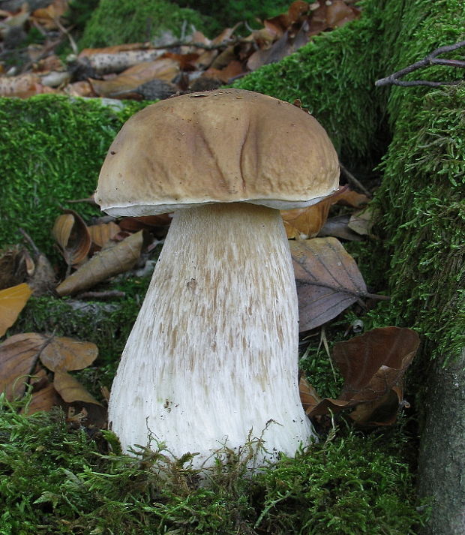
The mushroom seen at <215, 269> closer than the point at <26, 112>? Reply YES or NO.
YES
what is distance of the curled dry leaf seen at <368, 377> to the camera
It's roughly 31.4 centimetres from the lens.
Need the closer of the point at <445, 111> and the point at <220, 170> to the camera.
It's the point at <220, 170>.
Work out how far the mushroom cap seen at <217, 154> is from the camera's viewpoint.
Looks like 27.4 centimetres.
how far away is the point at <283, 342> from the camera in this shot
I'd say 31.3 centimetres.
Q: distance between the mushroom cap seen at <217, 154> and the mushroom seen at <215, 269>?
About 5.6 centimetres apart.
